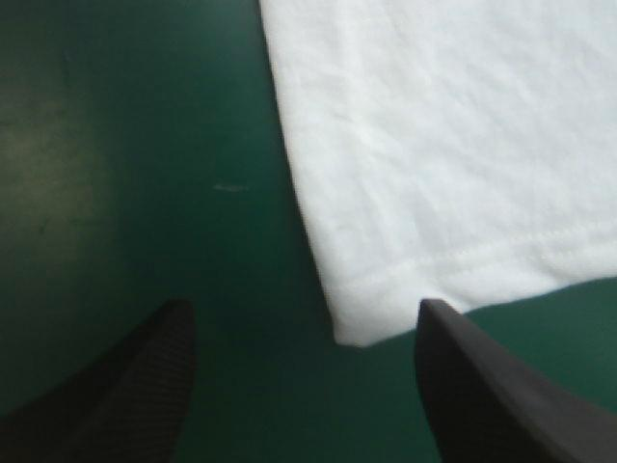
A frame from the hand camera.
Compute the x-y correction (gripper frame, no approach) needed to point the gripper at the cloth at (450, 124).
The lateral and vertical move bringing the gripper in line with the cloth at (450, 124) is 3.9 cm to the right and 4.6 cm up.

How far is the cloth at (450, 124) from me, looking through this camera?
The cloth at (450, 124) is at a depth of 13.4 cm.

